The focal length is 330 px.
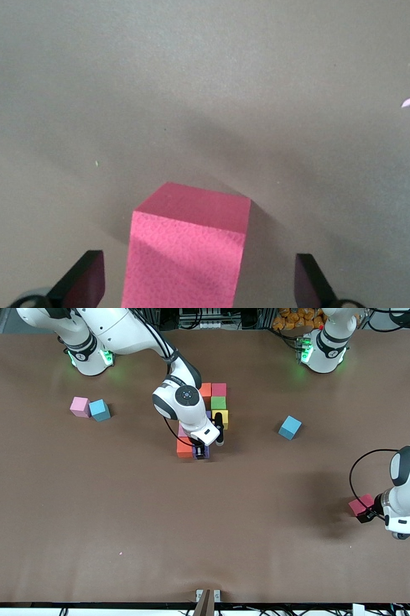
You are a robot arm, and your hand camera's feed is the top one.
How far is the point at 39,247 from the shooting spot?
25.4 cm

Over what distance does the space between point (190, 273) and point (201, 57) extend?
130 millimetres

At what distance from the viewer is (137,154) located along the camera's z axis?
22.7cm

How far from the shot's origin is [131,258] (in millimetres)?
175

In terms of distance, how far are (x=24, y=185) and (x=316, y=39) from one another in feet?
0.754

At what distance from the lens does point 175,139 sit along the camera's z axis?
0.220 meters

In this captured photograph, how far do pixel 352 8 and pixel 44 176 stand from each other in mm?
237

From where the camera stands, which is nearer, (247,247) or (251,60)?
(251,60)

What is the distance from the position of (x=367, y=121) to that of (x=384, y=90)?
2.1cm

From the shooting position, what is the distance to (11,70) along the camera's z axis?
23.5 cm

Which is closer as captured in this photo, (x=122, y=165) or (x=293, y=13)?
(x=293, y=13)

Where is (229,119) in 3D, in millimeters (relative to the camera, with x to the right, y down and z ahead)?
(17, -22, 211)

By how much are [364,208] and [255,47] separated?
12.4 cm

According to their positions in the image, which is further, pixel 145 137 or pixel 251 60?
pixel 145 137

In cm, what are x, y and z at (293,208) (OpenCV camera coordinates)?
(5.8, 3.6, 21.3)

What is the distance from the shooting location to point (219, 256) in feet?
0.547

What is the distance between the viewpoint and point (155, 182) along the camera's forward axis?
0.749ft

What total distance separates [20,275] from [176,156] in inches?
6.33

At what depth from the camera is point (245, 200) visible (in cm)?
21.4

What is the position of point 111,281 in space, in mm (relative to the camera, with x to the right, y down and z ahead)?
(-70, 95, 247)

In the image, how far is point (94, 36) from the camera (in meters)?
0.219
